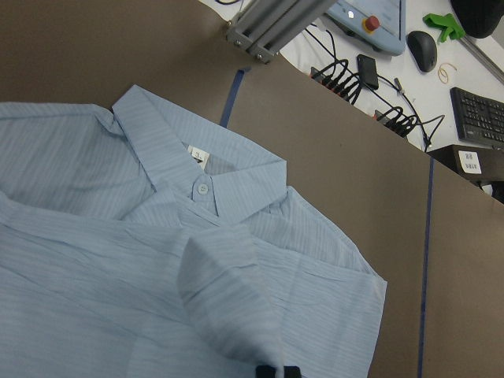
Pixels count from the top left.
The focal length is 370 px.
**Question:** Would a coin placed midway between the small button near (201,188) and the white tag near (469,161) be on the right of the white tag near (469,161) in the photo?
**Answer:** no

**Question:** If the gripper were directly over the collar near (158,126) but should be over the white tag near (469,161), which way should it shift to correct the error, left or right?
**Answer:** right

**Question:** If a crop mistakenly cut the collar near (158,126) out of the photo, which half was removed, right or left?
**Answer:** left

